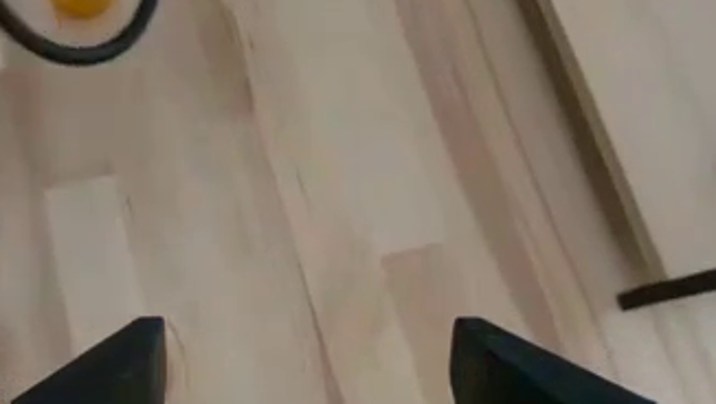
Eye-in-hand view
Prompt: how about point (x=686, y=64), is it farther than 300 mm from the camera
(yes/no)
Response: yes

Prompt: Out of point (x=515, y=88) and point (x=3, y=350), which is closer in?
Response: That's point (x=3, y=350).

Prompt: For point (x=330, y=113) and point (x=88, y=222), which is farther from the camera?
Response: It's point (x=330, y=113).

Prompt: Please tell me the depth of point (x=666, y=385) as seen from the camera.
Response: That's 453 mm.

Prompt: Let me know the depth of point (x=416, y=304).
Response: 425 mm or so.

Prompt: Distance of point (x=686, y=64) relative to point (x=416, y=304)?
Response: That's roughly 225 mm.

